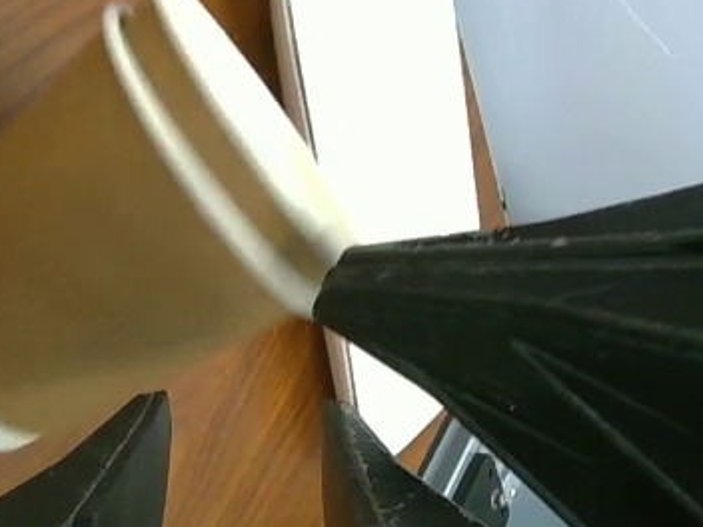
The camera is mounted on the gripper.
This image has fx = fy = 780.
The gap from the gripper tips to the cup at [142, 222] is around 0.041 meters.
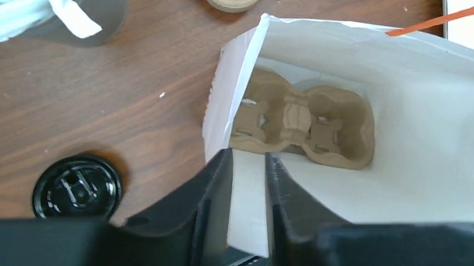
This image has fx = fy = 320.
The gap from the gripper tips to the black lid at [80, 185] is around 0.316 meters.
